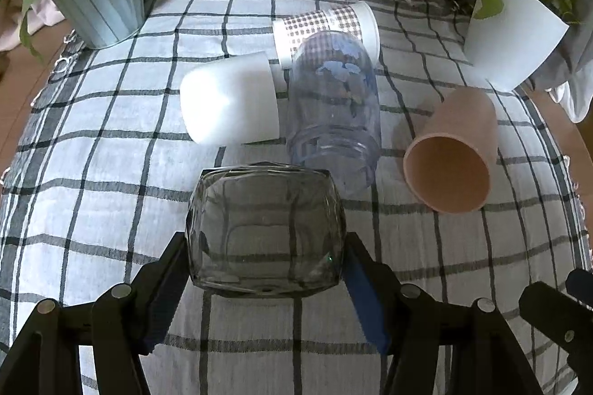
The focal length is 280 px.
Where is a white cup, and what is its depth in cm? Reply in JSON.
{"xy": [229, 104], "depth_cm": 17.9}
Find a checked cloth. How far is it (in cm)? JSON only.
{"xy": [101, 178], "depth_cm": 20.6}
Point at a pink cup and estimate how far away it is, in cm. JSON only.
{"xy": [450, 160], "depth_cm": 19.9}
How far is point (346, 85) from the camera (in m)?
0.166
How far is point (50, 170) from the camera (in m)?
0.207
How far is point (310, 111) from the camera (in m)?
0.167
